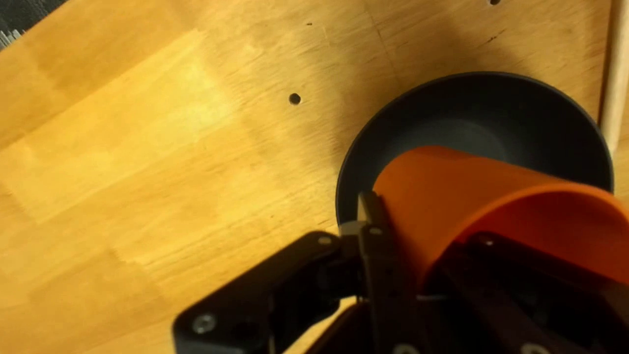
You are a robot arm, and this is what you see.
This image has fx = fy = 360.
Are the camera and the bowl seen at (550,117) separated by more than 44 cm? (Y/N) N
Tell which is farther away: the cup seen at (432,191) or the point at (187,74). The point at (187,74) is the farther one.
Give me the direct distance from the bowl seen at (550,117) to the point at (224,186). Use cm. Somewhere around 25.7 cm.
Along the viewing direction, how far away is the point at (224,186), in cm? Its depth is about 33.0 cm.
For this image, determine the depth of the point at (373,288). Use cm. I'd say 9.0 cm.
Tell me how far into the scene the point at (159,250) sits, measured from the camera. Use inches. Approximately 14.4 in.
